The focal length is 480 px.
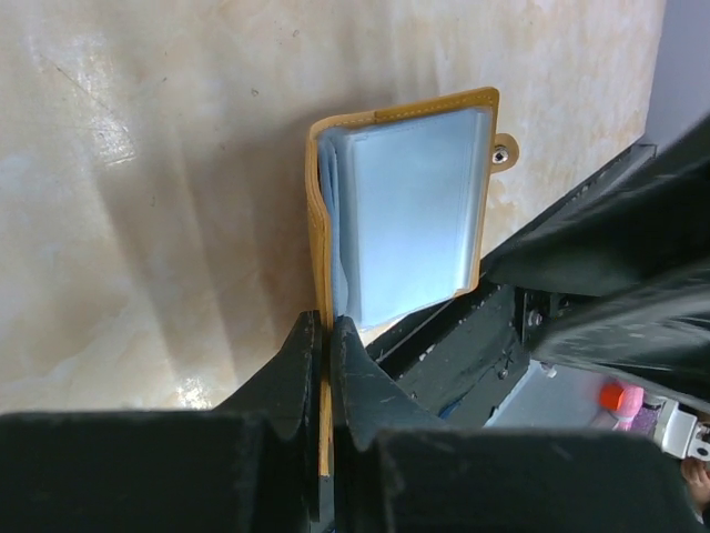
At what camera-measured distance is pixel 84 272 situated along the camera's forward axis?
134 mm

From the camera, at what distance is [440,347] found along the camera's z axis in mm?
317

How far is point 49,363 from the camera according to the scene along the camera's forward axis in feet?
0.434

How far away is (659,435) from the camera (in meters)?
1.223

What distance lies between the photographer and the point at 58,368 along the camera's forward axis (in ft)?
0.442

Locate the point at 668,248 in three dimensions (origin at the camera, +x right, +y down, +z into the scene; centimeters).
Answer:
(10.0, -0.6, 15.9)

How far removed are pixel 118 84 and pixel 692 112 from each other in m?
0.686

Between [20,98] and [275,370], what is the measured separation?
0.093 m

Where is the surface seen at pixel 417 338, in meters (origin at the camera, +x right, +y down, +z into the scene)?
(0.038, 0.044, 0.301)

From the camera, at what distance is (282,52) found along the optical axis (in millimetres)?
170

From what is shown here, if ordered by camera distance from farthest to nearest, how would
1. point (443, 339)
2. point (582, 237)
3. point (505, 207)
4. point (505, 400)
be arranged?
point (505, 400), point (505, 207), point (443, 339), point (582, 237)

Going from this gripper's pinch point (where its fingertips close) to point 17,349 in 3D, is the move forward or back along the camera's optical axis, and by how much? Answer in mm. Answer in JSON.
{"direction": "back", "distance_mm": 24}

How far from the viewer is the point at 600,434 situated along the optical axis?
0.034 m

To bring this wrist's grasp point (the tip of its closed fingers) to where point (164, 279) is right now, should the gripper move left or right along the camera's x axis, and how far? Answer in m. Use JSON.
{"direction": "left", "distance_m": 0.054}

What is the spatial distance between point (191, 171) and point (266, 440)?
0.432 feet

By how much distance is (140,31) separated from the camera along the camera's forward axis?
0.131m

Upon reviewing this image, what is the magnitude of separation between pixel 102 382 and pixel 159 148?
7.6cm

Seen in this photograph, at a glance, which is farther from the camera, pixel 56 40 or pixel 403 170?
pixel 403 170

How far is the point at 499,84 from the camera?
29.7 cm

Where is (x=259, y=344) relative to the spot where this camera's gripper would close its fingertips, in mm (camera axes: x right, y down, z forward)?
(-30, 13, 45)

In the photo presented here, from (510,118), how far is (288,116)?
193mm

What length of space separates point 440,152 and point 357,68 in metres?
0.051

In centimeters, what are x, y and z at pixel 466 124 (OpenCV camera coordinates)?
(4.3, -5.5, 19.0)

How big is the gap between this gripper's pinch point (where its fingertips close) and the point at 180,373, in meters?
0.060

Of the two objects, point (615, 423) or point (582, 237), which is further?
point (615, 423)

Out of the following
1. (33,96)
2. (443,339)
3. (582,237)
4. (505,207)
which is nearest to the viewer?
(33,96)

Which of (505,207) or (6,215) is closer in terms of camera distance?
(6,215)
